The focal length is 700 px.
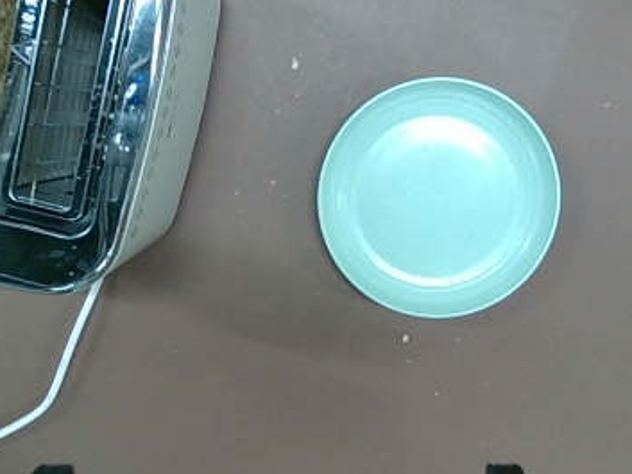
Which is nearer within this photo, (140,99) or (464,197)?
(140,99)

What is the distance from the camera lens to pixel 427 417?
621 millimetres

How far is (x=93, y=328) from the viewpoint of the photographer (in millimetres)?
611

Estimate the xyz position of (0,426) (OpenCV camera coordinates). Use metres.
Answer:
(-0.282, 0.170, 0.627)

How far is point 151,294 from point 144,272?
20 mm

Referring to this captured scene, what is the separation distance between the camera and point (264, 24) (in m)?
0.57

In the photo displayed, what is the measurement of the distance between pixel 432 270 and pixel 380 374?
10.5cm

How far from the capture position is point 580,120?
1.892ft

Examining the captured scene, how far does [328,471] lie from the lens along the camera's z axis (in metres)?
0.63

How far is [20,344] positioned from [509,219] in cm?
43.8

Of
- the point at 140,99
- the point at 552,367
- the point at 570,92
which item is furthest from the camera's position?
the point at 552,367

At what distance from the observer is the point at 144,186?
43.6cm

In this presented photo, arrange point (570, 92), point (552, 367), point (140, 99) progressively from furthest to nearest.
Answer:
1. point (552, 367)
2. point (570, 92)
3. point (140, 99)

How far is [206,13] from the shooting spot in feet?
1.64

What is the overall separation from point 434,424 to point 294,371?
0.13 m

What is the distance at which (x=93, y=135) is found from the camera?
40.5cm

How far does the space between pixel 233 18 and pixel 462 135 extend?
0.21 meters

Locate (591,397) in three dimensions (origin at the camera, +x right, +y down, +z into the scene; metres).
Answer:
(0.245, 0.143, 0.616)

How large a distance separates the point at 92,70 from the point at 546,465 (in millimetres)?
506

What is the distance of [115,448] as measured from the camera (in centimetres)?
62.9

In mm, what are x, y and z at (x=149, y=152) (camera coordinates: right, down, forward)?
(-101, -51, 420)

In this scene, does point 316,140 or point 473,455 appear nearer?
point 316,140

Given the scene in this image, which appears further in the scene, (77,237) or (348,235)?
(348,235)
